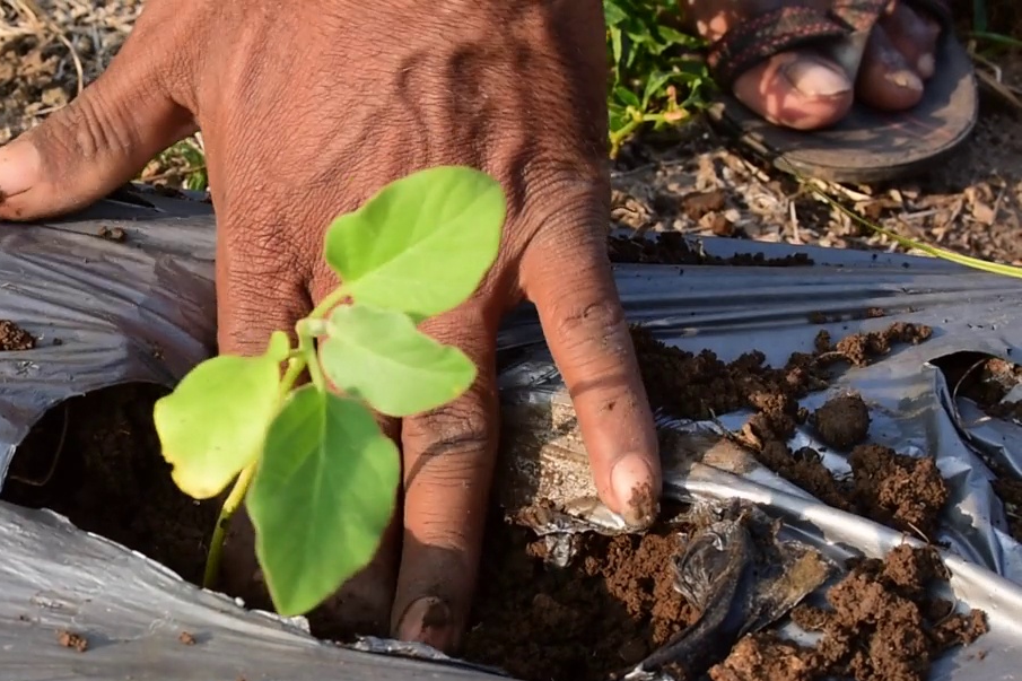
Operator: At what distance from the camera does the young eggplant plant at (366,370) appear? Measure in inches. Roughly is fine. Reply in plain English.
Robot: Roughly 16 inches from the viewpoint.
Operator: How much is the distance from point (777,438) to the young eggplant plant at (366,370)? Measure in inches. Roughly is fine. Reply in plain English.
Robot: 6 inches
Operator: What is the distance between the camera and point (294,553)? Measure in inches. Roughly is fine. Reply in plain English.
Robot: Looks like 15 inches.
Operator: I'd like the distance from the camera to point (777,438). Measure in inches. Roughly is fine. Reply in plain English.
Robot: That's 20 inches.
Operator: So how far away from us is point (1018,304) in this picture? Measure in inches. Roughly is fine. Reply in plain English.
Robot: About 22 inches.
